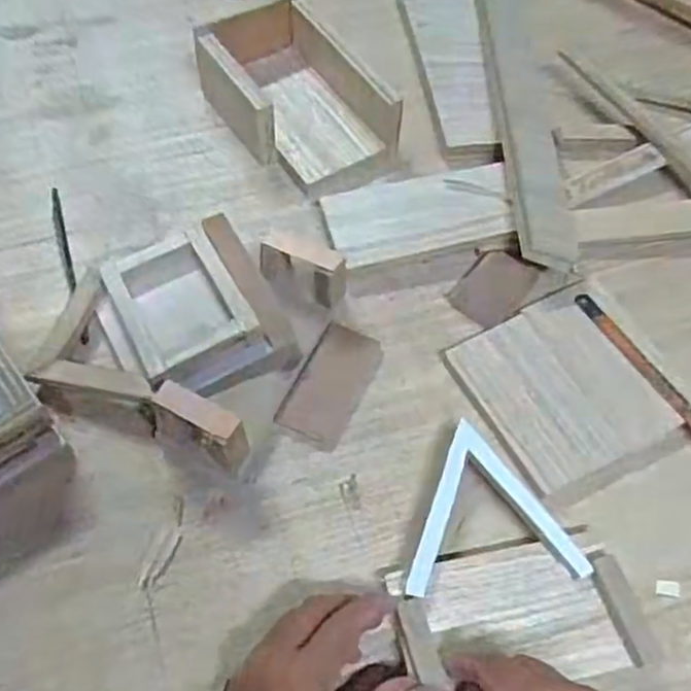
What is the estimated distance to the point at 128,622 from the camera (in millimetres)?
417

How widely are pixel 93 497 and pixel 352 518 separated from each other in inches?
6.64

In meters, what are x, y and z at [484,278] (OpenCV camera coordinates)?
(0.107, -0.051, 0.556)

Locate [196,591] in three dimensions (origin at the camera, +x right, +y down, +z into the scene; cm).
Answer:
(-9.1, 15.1, 43.3)

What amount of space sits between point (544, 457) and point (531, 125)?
0.892 feet

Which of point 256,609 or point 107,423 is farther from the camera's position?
point 107,423

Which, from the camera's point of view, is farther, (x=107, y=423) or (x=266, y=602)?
(x=107, y=423)

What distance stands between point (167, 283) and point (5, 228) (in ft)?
0.47

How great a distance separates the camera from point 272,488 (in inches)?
18.45

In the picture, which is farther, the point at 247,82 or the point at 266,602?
the point at 247,82

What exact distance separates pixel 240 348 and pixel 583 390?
241 mm

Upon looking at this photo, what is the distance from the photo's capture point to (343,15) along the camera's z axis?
70.9 centimetres

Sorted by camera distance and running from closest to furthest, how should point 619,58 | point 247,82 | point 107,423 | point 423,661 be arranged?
point 423,661 < point 107,423 < point 247,82 < point 619,58

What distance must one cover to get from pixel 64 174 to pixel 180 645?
15.58 inches

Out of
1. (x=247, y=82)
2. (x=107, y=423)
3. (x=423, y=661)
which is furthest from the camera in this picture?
(x=247, y=82)

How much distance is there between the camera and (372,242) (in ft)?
1.84

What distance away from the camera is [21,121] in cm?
62.0

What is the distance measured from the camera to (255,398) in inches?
19.20

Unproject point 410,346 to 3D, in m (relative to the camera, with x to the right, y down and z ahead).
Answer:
(0.048, 0.001, 0.530)

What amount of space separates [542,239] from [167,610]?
0.36 meters

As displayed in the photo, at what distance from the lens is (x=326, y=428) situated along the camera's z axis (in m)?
0.49

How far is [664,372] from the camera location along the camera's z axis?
1.684ft

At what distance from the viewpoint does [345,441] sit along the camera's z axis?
0.49 m
